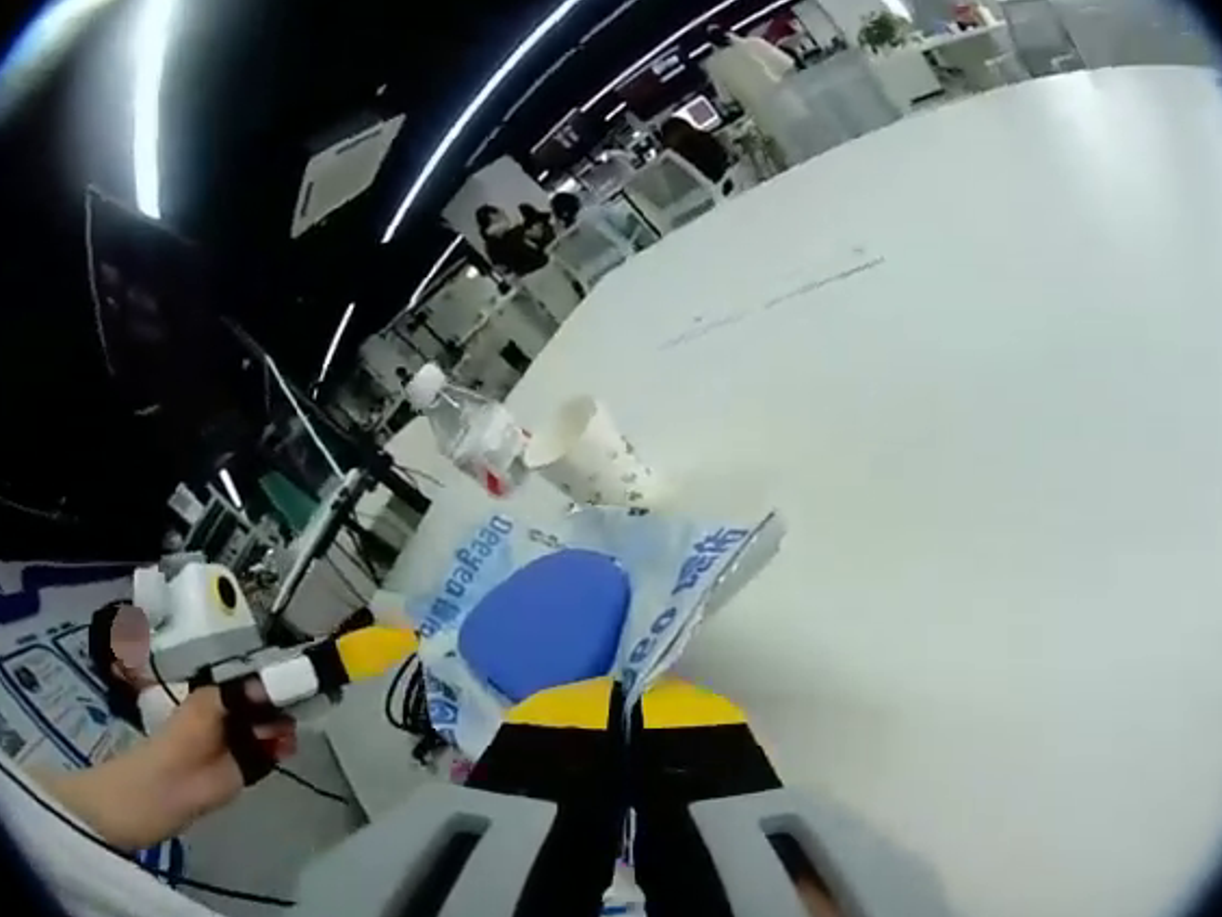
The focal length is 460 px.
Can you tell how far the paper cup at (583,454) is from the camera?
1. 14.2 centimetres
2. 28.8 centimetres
2.
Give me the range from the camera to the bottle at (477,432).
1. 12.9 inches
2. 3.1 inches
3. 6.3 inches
1.
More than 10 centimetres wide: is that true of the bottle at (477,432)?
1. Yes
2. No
2.
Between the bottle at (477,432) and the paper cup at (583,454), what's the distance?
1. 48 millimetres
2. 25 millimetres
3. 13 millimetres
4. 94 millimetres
4.
